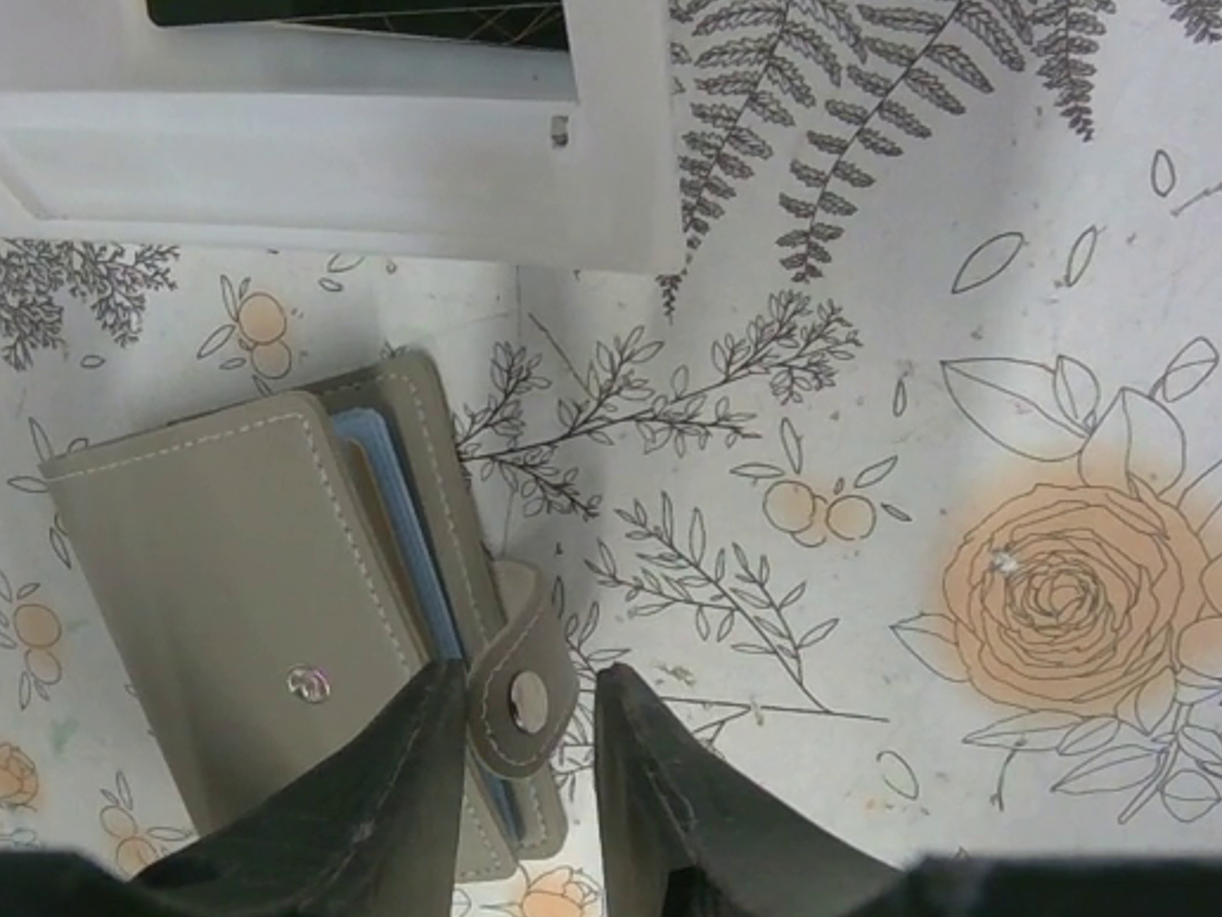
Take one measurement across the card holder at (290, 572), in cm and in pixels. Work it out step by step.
Physical span ~ 8.4 cm
Edges: (151, 723), (521, 564)
Apparent span = sqrt((521 - 151)**2 + (723 - 564)**2) = 403 px
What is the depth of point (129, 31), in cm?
18.7
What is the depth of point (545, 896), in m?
0.22
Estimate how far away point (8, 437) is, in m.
0.22
